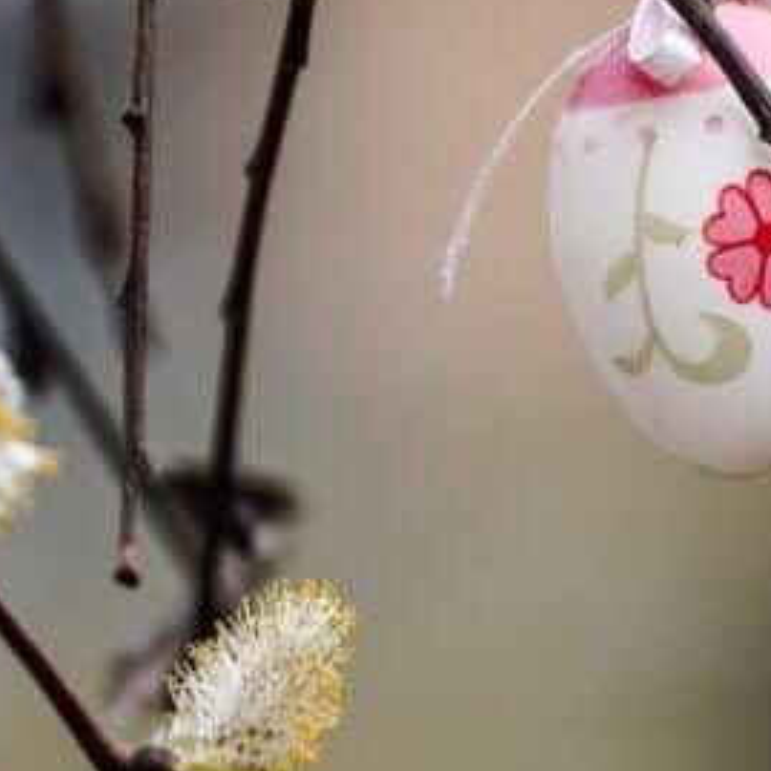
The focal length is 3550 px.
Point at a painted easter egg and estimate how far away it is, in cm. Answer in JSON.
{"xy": [720, 245], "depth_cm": 46.5}
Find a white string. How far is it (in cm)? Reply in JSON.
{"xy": [503, 156], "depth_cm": 49.2}
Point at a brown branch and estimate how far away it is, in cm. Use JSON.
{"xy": [265, 173], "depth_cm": 45.3}
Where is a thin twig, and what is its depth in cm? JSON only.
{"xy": [141, 101], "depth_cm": 40.1}
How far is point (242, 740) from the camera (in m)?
0.421
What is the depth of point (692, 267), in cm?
46.6
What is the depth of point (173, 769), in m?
0.418
